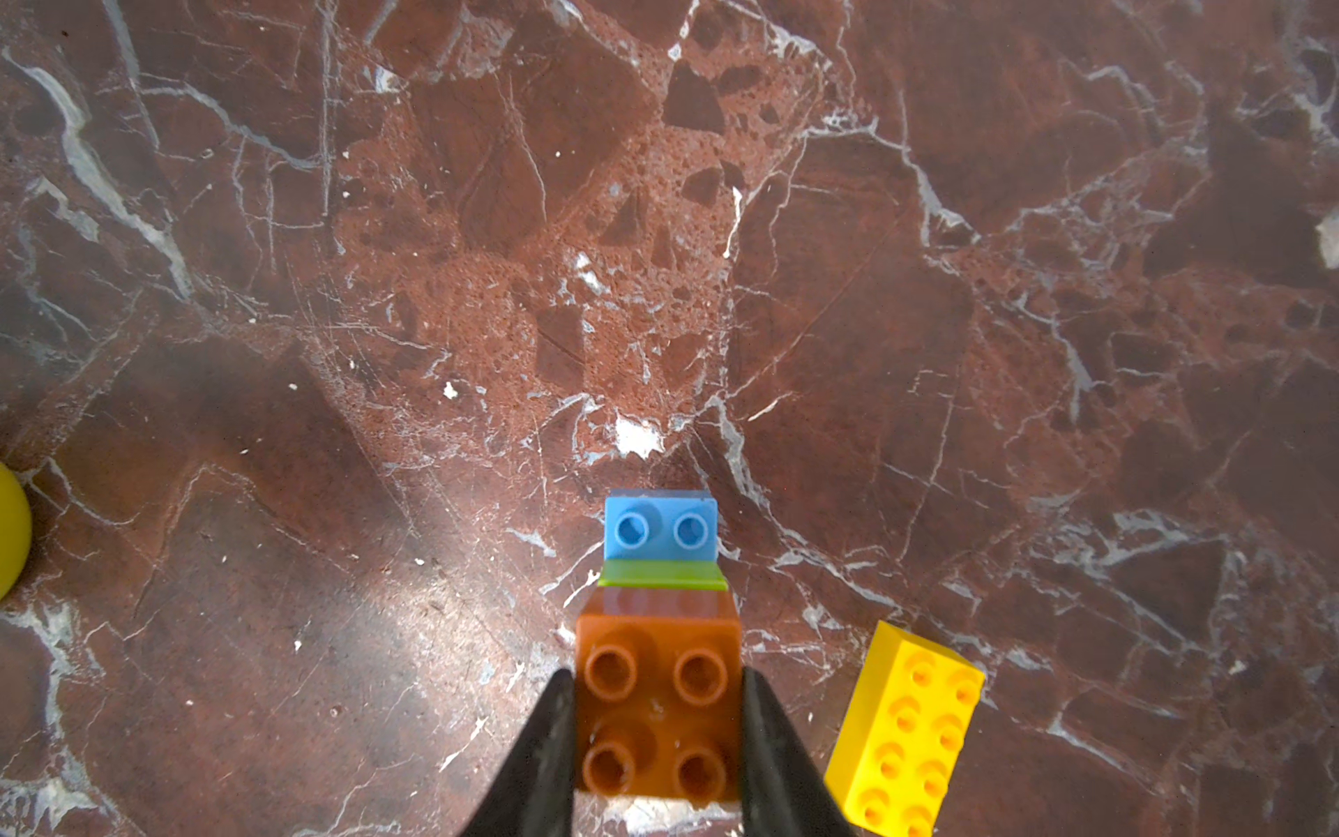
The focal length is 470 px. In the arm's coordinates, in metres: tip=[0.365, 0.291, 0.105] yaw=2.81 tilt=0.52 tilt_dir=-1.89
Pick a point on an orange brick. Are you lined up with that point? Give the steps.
Orange brick: at (657, 695)
Going straight down, the gripper lands at: (658, 690)
Error right in the picture ≈ 0.000 m
Error up in the picture ≈ 0.003 m
Picture right, in the arm's axes = (cos(yaw), sin(yaw)) = (cos(2.81), sin(2.81)) = (-0.946, 0.326)
Picture up, in the arm's axes = (-sin(yaw), cos(yaw)) = (-0.326, -0.946)
Move = error right × picture right + error up × picture up = 0.000 × (-0.946, 0.326) + 0.003 × (-0.326, -0.946) = (-0.001, -0.003) m
Goal = tip + move = (0.365, 0.291) + (-0.001, -0.003) = (0.364, 0.288) m
Distance to move = √((-0.001)² + (-0.003)²) = 0.003 m
Lined up (within 0.02 m)? 0.003 < 0.02, so yes
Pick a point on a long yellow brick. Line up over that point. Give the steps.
Long yellow brick: at (904, 725)
Going straight down, the gripper lands at: (658, 690)
Error right in the picture ≈ 0.089 m
Error up in the picture ≈ -0.046 m
Picture right, in the arm's axes = (cos(yaw), sin(yaw)) = (cos(2.81), sin(2.81)) = (-0.946, 0.326)
Picture up, in the arm's axes = (-sin(yaw), cos(yaw)) = (-0.326, -0.946)
Move = error right × picture right + error up × picture up = 0.089 × (-0.946, 0.326) + (-0.046) × (-0.326, -0.946) = (-0.069, 0.073) m
Goal = tip + move = (0.365, 0.291) + (-0.069, 0.073) = (0.296, 0.364) m
Distance to move = √((-0.069)² + 0.073²) = 0.100 m
Already lined up (within 0.02 m)? 0.100 ≥ 0.02, so no
